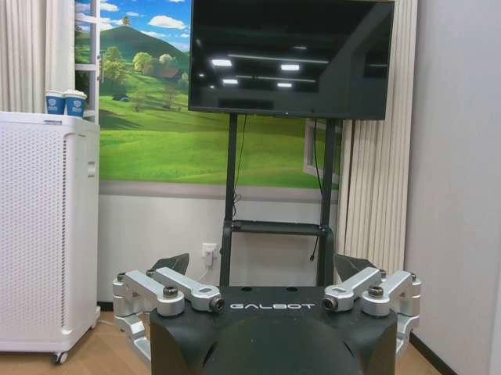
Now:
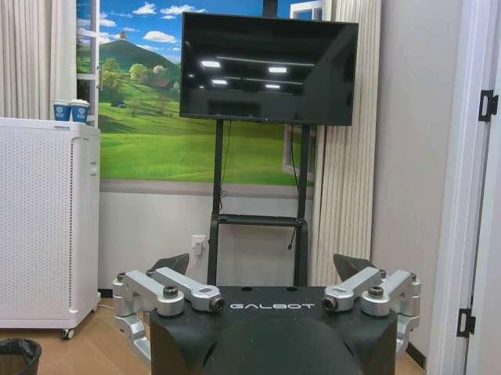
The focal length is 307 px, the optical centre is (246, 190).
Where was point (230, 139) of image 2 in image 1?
[245, 136]
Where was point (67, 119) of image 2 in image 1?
[61, 112]
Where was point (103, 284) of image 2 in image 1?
[103, 297]
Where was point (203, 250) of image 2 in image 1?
[214, 260]
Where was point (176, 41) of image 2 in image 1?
[185, 26]
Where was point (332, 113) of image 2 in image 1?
[362, 105]
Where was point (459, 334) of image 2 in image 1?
out of view
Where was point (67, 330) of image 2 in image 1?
[59, 353]
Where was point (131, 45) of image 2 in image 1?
[135, 32]
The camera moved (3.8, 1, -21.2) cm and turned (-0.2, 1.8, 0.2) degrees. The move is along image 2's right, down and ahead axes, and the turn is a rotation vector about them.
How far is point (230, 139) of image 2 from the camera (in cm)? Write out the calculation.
Same point in image 1: (245, 136)
Lens distortion: small
Corrected for the turn = (245, 136) rotated by (0.2, -1.8, -0.2) degrees = (235, 135)
Disparity in x = 235 - 230 = 5 px, too small to triangulate
Estimated depth ≈ 194.6 cm
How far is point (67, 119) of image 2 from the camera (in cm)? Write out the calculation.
Same point in image 1: (61, 112)
Lens distortion: small
Corrected for the turn = (61, 112) rotated by (0.2, -1.8, -0.2) degrees = (47, 110)
Disparity in x = 47 - 67 = -20 px
Pixels from centre = 47 - 246 = -199 px
Depth = (focal length × move right - pixels from centre × move ahead) / disparity = (307 × 3.8 - (-199) × (-21.2)) / (-20) = (1166.6 - 4218.8) / (-20) = -3052.2 / (-20) = 152.6 cm
